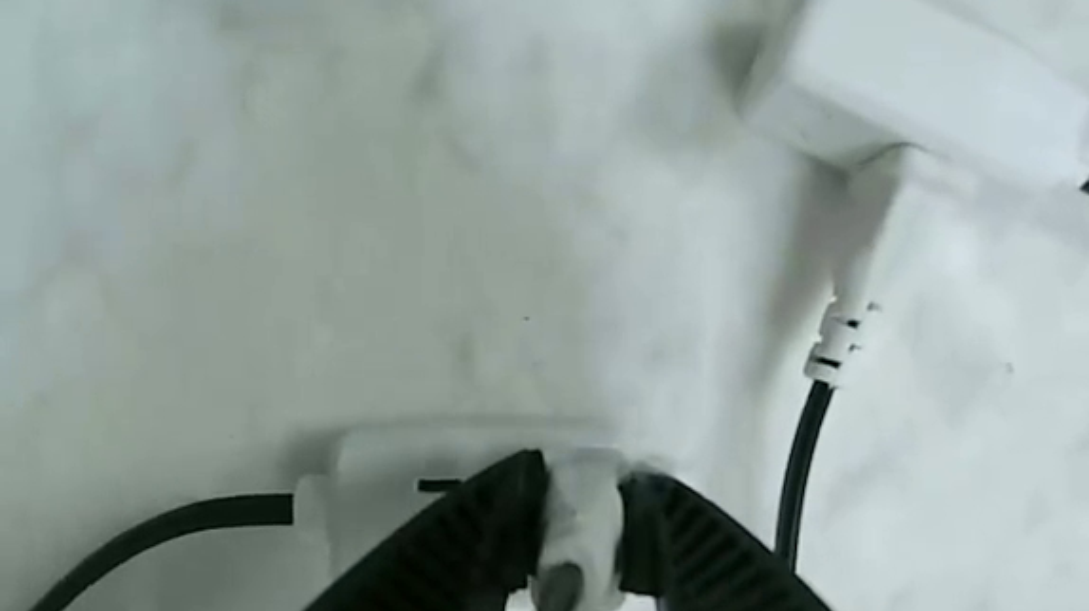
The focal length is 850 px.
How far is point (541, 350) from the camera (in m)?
0.15
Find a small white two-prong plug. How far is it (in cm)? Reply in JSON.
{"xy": [581, 526], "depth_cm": 12.3}
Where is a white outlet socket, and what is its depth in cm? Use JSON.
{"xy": [410, 471], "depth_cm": 15.3}
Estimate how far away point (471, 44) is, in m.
0.15
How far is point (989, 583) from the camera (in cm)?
15.9
